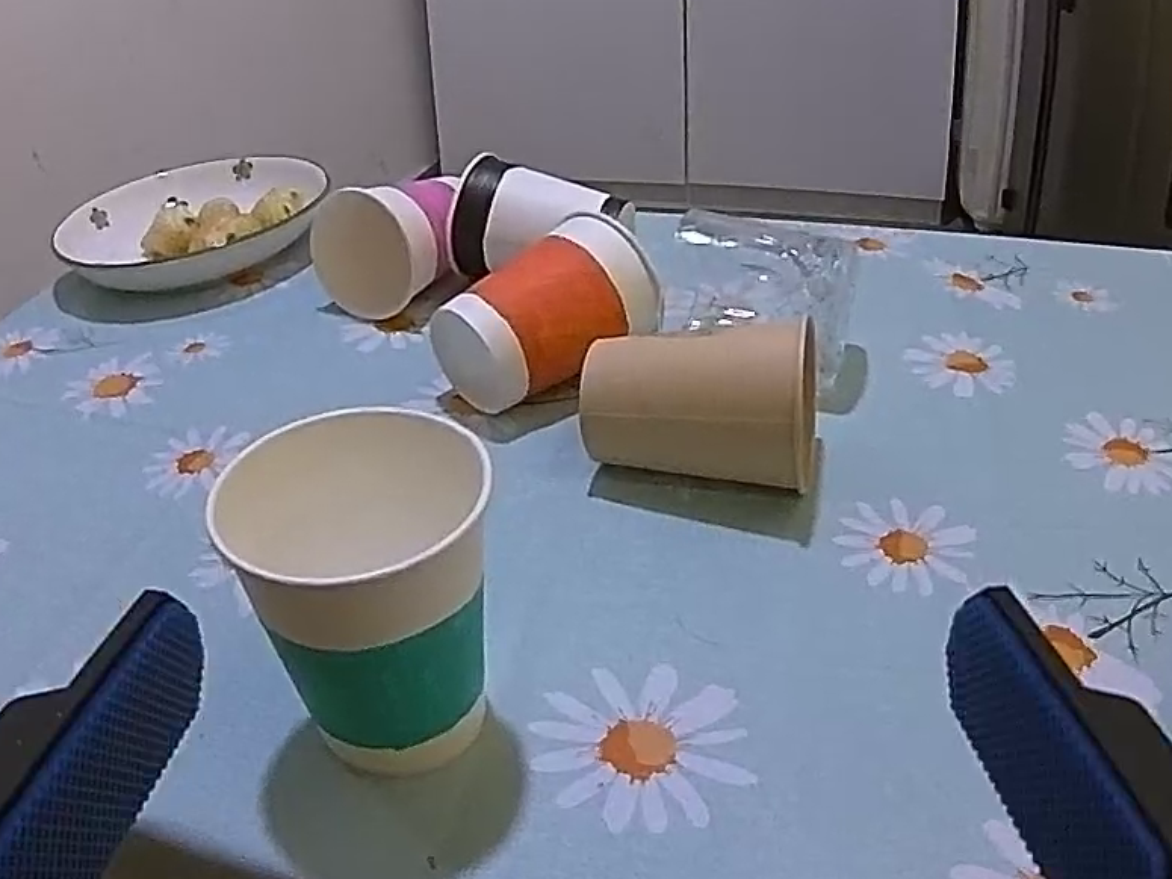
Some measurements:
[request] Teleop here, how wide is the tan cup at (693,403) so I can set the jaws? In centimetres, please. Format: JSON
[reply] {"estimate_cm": 5.4}
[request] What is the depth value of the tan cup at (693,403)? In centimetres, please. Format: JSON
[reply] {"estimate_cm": 34.0}
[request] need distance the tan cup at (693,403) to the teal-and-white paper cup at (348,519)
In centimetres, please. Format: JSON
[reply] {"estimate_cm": 13.9}
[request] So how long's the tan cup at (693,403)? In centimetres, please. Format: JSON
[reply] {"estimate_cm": 9.0}
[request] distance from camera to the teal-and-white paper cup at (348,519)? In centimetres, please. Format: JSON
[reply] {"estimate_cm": 26.0}
